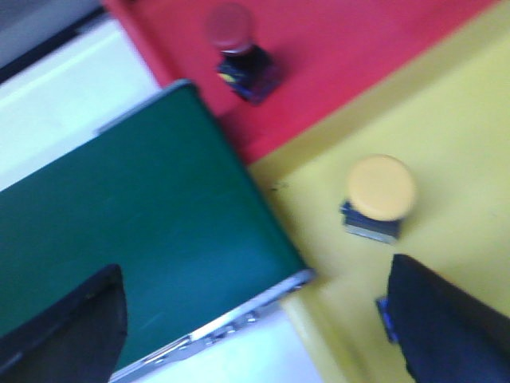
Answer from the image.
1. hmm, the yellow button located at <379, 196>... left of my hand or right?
Right.
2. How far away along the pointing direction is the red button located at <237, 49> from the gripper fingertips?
Approximately 18.6 centimetres.
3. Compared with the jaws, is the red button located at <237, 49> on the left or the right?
Left.
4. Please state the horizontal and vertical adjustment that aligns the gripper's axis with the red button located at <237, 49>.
1.2 centimetres left / 6.3 centimetres up.
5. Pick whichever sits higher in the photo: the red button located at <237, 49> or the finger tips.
The red button located at <237, 49>.
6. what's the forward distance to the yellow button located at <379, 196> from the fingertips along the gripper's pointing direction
Approximately 8.6 centimetres.
